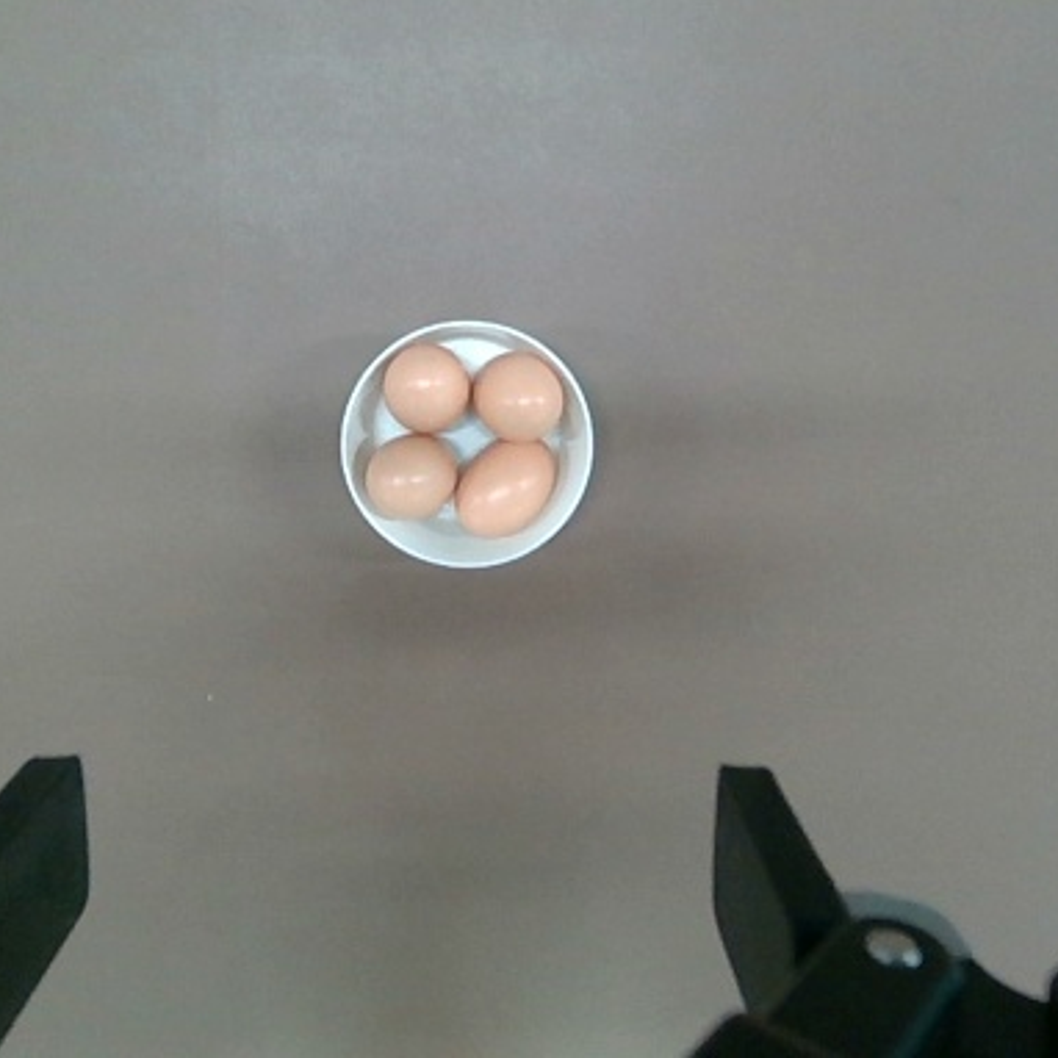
Q: Suppose the top egg @ (427, 378) gets the label 'larger item' and the bowl @ (438, 538) gets 'smaller item'. Is that labeling mistaken?
A: yes
Q: Should I tell someone to clear more table space for the bowl @ (438, 538) than for the top egg @ (427, 378)?
A: yes
